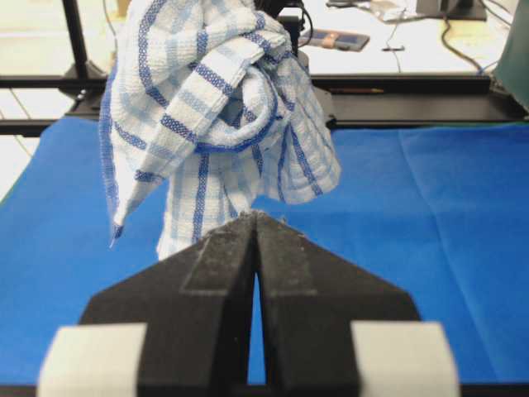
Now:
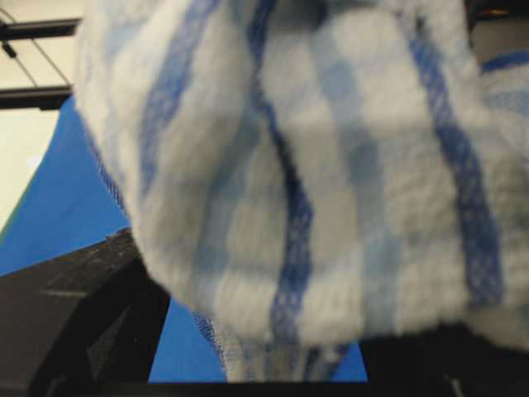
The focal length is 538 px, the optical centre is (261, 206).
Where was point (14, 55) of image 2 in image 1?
out of view
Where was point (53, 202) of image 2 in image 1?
[34, 193]
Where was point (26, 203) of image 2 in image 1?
[13, 193]
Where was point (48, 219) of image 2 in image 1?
[30, 204]
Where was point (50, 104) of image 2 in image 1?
[31, 132]
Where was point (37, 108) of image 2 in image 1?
[19, 135]
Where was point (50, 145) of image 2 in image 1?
[32, 158]
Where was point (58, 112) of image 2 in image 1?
[36, 138]
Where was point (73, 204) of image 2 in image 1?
[51, 195]
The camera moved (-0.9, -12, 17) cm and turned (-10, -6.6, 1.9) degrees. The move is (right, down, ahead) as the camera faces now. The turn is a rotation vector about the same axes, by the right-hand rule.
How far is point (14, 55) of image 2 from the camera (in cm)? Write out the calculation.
In image 1: out of view, so can't triangulate
Depth ≈ 72.4 cm
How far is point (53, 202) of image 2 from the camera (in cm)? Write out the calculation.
In image 1: (34, 193)
Lens distortion: small
Corrected for the turn = (34, 193) rotated by (10, 6.6, -1.9) degrees = (99, 107)
Shift in y = 107 - 202 = -95 px
Pixels from centre = 107 - 206 = -99 px
Depth = (focal length * move down - pixels from centre * move ahead) / shift = (538 * (-12) - (-99) * 17) / (-95) = (-6456 - (-1683)) / (-95) = -4773 / (-95) = 50.2 cm
